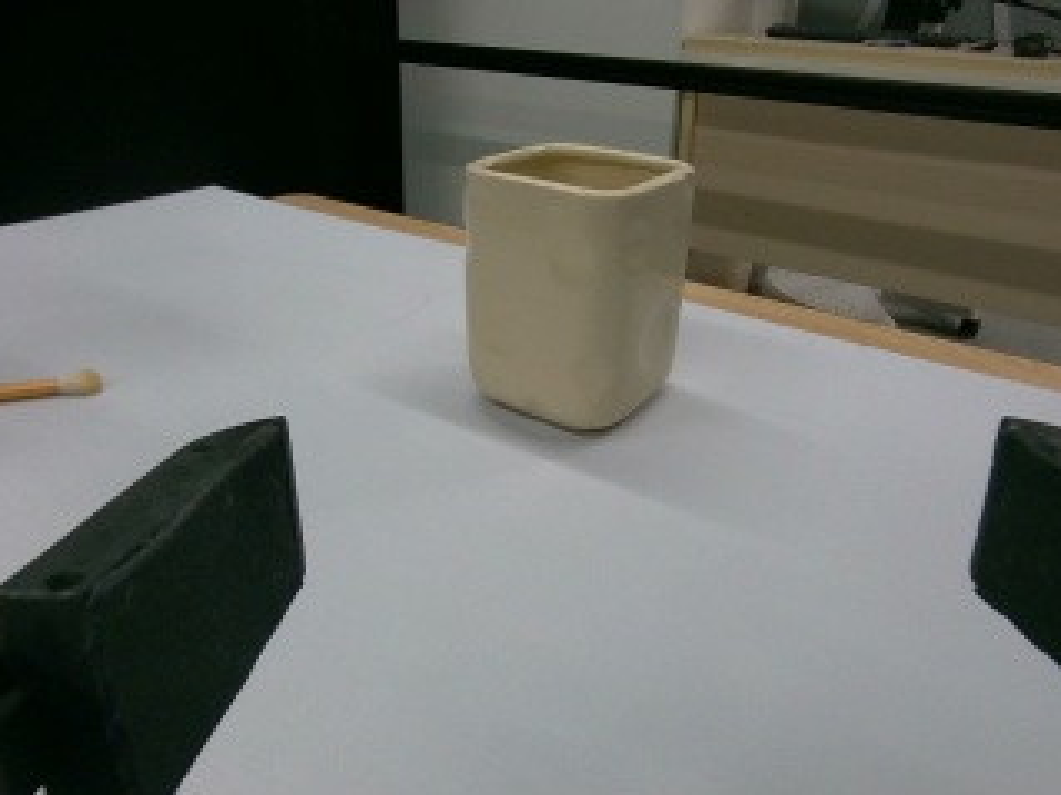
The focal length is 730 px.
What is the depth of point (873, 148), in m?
1.301
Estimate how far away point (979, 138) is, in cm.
120.6
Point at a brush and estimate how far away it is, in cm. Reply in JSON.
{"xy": [81, 384], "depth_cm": 33.0}
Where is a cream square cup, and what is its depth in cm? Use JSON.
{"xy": [573, 207], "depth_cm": 26.7}
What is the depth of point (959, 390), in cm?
37.2
